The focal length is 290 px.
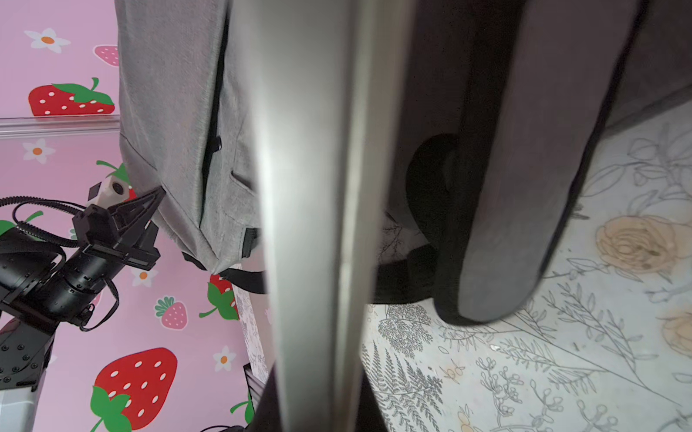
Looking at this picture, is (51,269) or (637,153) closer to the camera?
(637,153)

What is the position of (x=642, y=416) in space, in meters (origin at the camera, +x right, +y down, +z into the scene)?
(0.147, 0.093, 0.170)

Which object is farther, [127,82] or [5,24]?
[5,24]

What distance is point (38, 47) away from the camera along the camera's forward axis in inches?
19.05

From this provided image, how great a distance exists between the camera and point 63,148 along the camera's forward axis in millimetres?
685

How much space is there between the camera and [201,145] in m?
0.254

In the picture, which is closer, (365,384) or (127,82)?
(365,384)

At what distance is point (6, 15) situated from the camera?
0.412 m

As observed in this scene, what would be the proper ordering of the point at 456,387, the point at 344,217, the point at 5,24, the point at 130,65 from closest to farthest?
the point at 344,217, the point at 456,387, the point at 130,65, the point at 5,24

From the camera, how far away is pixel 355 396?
6.3 centimetres

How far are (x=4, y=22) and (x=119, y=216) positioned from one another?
0.438 meters

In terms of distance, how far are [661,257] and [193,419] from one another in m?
0.958

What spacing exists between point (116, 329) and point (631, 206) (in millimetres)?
939

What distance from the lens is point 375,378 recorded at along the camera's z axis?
0.345m

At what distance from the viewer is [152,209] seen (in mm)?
351

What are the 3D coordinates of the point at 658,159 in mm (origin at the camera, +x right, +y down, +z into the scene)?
(135, -24, 143)

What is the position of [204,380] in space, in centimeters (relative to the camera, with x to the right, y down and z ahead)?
(-39.4, 42.4, 79.3)

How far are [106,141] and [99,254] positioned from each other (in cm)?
60.3

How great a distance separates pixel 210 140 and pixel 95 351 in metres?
0.737

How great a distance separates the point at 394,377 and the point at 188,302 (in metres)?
0.696

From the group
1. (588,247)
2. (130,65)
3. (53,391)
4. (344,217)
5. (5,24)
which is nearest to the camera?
(344,217)

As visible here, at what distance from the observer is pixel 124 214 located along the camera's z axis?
1.107 ft

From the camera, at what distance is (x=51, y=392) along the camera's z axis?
613mm
